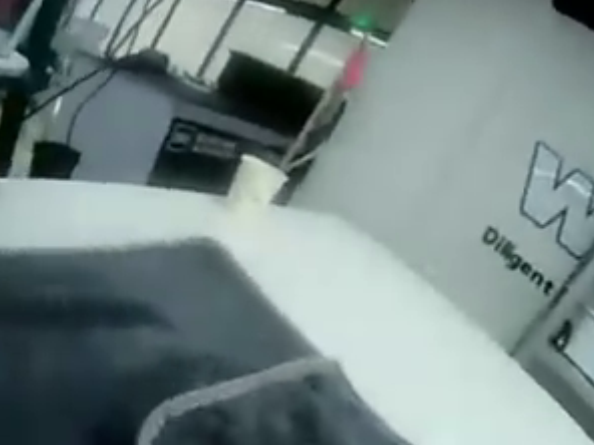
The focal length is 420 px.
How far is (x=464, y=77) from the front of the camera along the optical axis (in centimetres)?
246.2

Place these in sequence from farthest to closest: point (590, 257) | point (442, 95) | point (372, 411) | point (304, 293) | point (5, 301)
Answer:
point (442, 95), point (590, 257), point (304, 293), point (372, 411), point (5, 301)

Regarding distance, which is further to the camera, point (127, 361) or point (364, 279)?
point (364, 279)

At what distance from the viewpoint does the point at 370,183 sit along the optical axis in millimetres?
2718

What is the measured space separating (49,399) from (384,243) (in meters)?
2.63

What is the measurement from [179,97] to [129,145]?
364mm

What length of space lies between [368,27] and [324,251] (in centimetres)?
330.2

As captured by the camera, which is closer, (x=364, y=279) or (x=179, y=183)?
(x=364, y=279)

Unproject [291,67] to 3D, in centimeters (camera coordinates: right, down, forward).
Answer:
(-2.1, -145.8, 375.1)

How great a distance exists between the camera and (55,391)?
0.599 ft

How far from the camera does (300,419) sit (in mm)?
204

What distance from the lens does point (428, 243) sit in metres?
2.61

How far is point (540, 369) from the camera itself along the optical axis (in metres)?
2.09

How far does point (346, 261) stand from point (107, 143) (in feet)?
6.07

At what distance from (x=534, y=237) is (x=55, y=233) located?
2.56 m

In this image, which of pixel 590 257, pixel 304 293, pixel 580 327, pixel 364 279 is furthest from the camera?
pixel 590 257

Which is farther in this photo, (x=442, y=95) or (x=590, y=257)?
(x=442, y=95)

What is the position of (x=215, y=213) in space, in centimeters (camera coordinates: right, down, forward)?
(-11.2, -1.4, 58.8)

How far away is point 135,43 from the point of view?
479.5 centimetres

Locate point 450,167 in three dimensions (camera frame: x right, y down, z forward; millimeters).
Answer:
(948, -384, 2533)

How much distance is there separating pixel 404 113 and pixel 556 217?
1127 millimetres

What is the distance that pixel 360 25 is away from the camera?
135.32 inches

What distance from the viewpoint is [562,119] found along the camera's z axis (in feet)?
7.29
